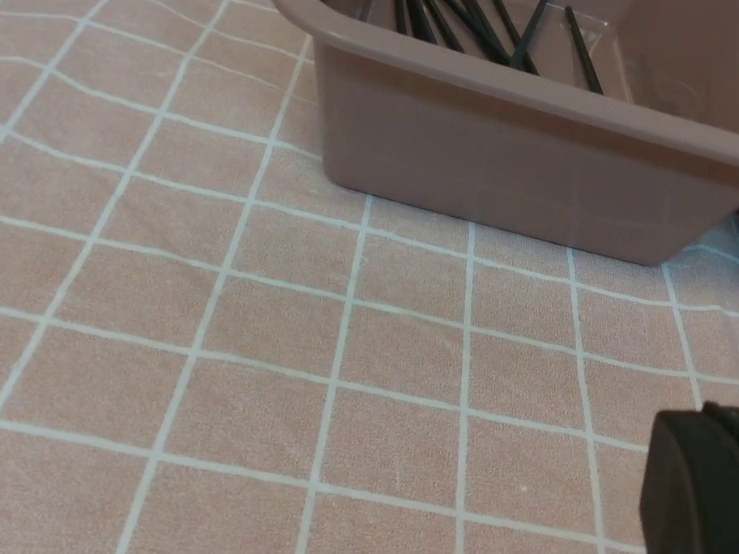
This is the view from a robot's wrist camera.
Query: What depth does the camera see pixel 536,302 at? Round it. Don't use digits.
Result: Thirty centimetres
Query: Which of pixel 70,445 or pixel 268,266 is the shorter distance from the camera?
Result: Pixel 70,445
Query: distance from camera to the box at 523,159? Round it. Don't use digits.
Result: Twenty-eight centimetres
Query: Tell me the distance from the viewpoint to pixel 169,74. Round it. Don't use digits.
Result: Thirty-five centimetres
